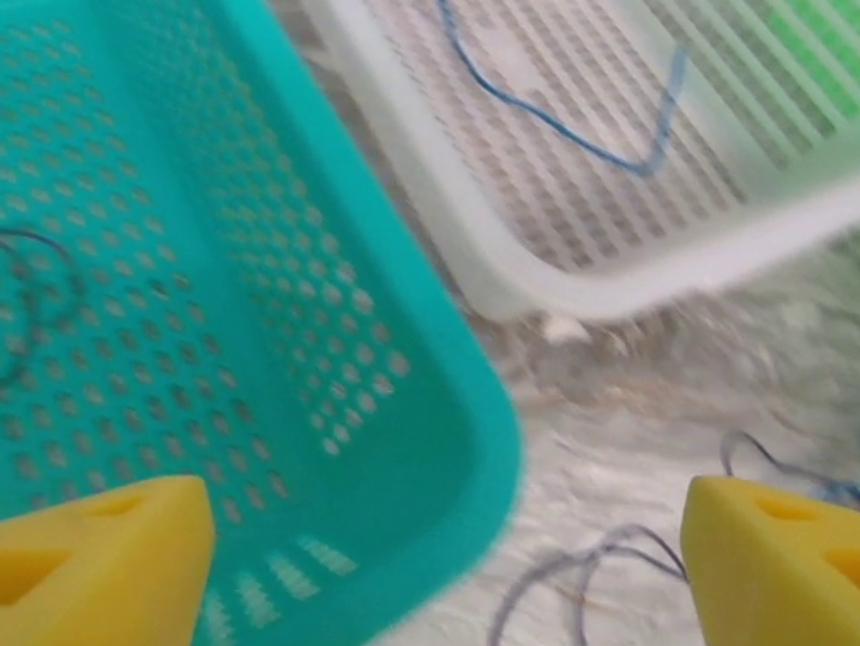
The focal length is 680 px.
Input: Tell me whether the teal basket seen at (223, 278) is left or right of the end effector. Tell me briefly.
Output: In this image, the teal basket seen at (223, 278) sits on the gripper's left.
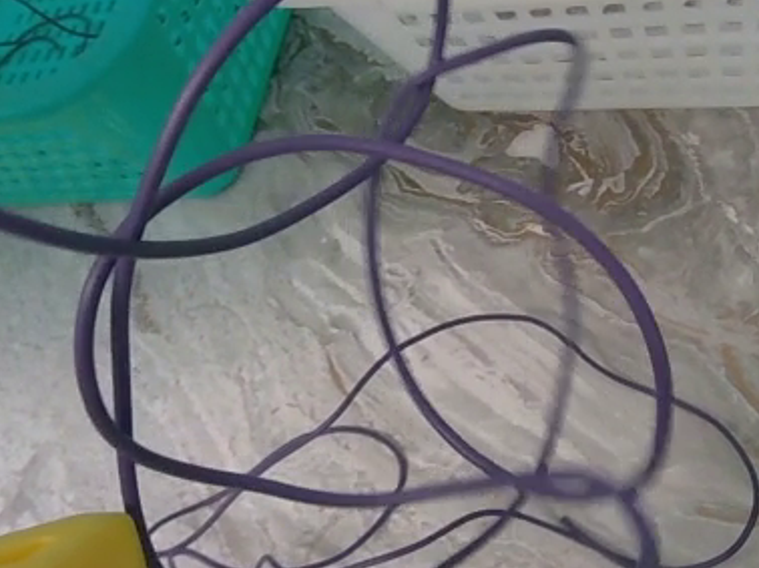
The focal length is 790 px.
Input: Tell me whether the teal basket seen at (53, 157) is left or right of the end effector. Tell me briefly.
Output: In this image, the teal basket seen at (53, 157) sits on the gripper's left.
